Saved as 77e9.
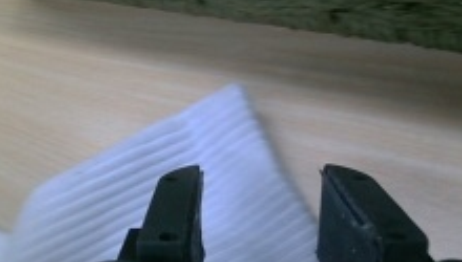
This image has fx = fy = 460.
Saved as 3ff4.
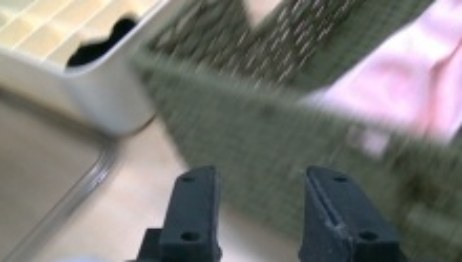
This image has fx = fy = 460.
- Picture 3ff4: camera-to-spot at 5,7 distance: 53.4 centimetres
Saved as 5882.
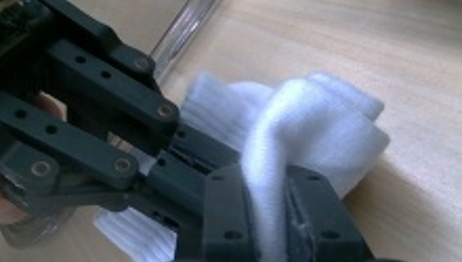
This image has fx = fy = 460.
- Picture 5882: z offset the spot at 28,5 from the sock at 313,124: 5.8 centimetres
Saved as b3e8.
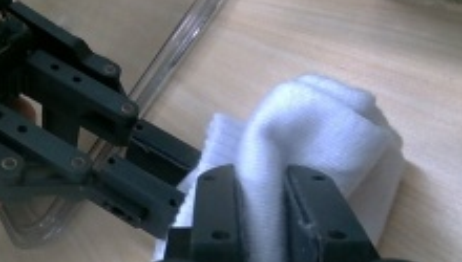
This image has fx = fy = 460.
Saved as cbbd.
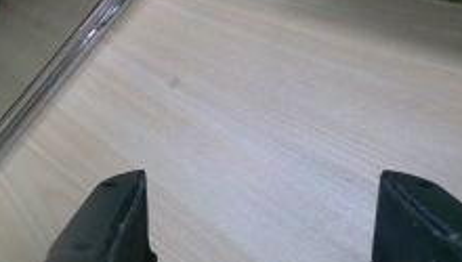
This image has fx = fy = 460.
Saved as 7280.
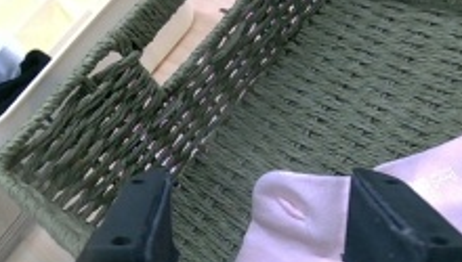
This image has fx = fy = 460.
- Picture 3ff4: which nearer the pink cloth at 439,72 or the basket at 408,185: the basket
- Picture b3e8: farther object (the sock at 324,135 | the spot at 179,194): the spot at 179,194
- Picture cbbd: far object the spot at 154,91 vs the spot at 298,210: the spot at 154,91
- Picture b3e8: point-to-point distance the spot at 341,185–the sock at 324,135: 1.2 centimetres
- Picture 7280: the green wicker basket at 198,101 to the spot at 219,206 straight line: 6.5 centimetres
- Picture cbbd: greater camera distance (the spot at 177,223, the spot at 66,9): the spot at 66,9
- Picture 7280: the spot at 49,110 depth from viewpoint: 20.4 centimetres
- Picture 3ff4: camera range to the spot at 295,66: 35.2 centimetres
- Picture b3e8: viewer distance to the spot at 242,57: 22.2 centimetres
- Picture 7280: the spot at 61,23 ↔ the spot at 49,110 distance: 23.8 centimetres
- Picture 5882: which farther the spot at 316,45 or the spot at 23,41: the spot at 316,45
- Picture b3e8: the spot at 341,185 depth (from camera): 10.4 centimetres
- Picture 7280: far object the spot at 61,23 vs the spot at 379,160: the spot at 61,23
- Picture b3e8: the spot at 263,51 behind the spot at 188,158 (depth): 3.9 centimetres
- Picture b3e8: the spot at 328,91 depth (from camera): 10.7 centimetres
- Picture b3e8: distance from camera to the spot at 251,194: 9.5 centimetres
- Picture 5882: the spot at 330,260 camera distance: 7.2 centimetres
